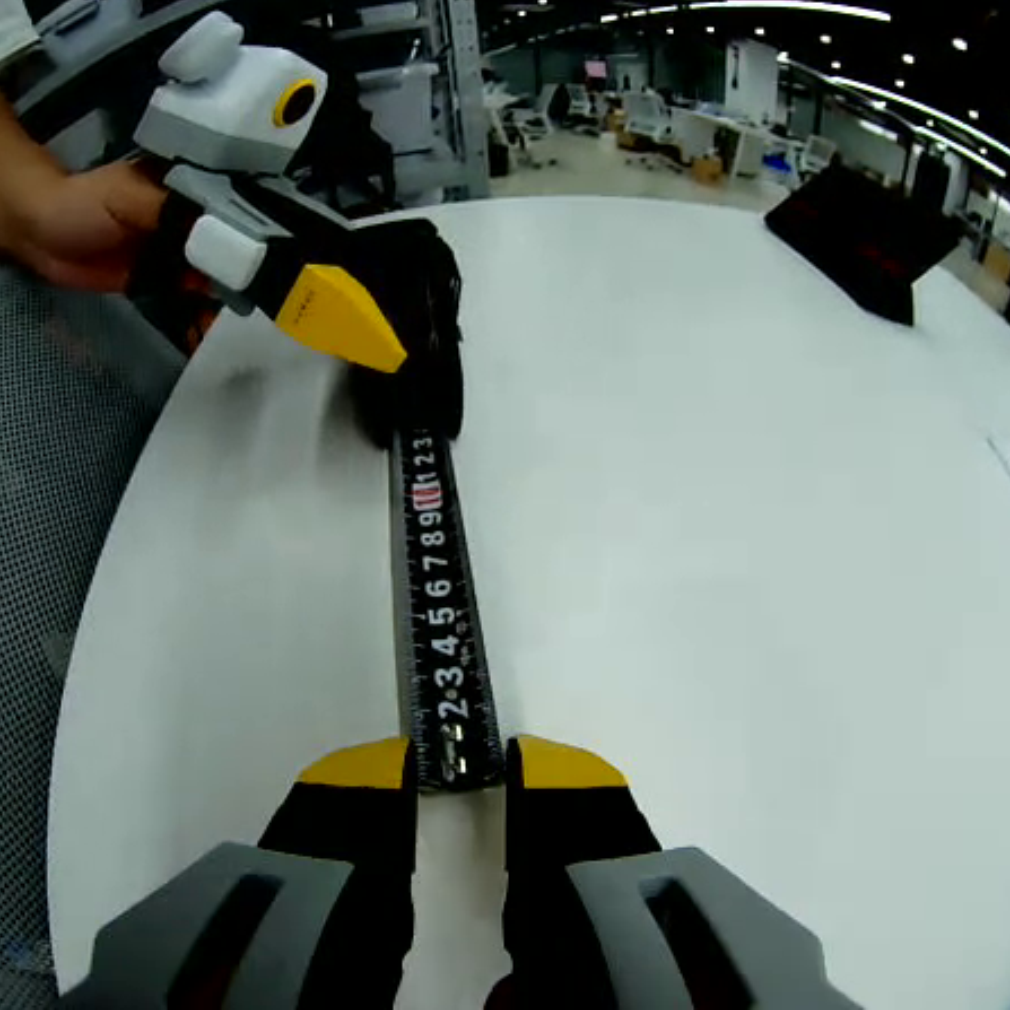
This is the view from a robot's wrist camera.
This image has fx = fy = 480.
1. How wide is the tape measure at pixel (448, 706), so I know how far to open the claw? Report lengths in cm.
Roughly 2.2 cm.
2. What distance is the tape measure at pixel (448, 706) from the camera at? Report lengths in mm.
113 mm, roughly.
